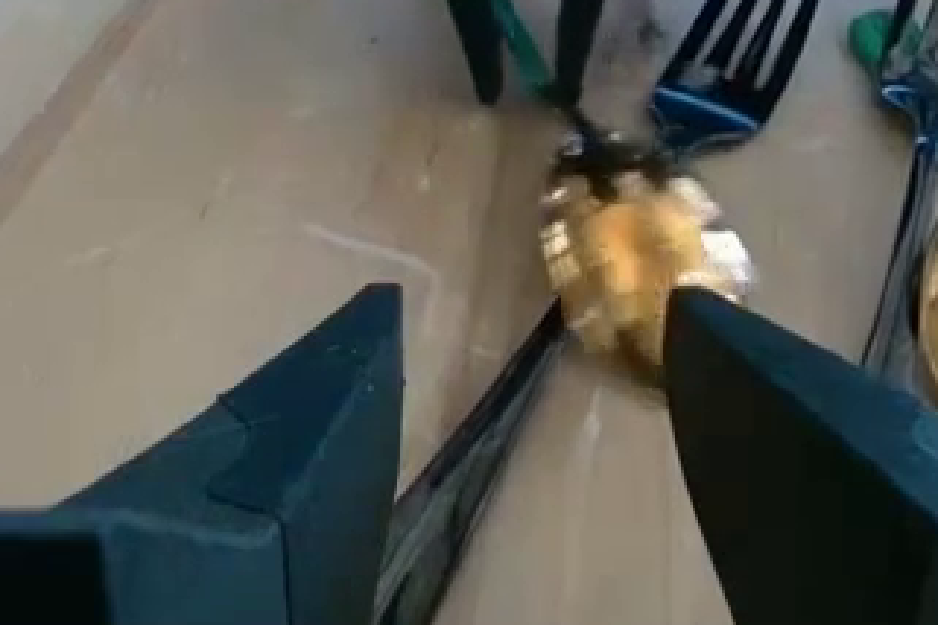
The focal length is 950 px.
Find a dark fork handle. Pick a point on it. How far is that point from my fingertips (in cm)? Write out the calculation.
Where the fingertips would meet: at (516, 340), depth ~ 11.0 cm
Dark fork handle: at (466, 474), depth ~ 14.7 cm
Forward = object depth - fingertip depth = 14.7 - 11.0 = 3.7 cm
Right of the fingertips ~ -0.4 cm
Down from the fingertips ~ 2.8 cm
Distance = sqrt(forward**2 + right**2 + down**2) = sqrt(3.7**2 + (-0.4)**2 + 2.8**2) = 4.7 cm
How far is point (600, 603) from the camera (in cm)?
13.2
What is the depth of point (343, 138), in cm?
20.6
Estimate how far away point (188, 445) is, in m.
0.068
